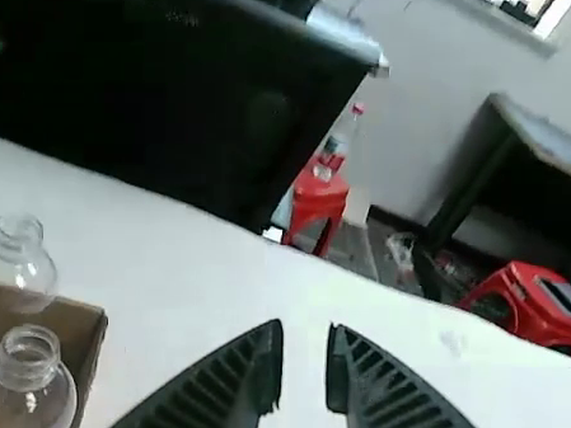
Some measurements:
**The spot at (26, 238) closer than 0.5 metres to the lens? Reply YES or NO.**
YES

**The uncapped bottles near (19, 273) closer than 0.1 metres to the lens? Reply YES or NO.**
NO

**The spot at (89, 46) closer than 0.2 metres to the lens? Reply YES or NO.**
NO

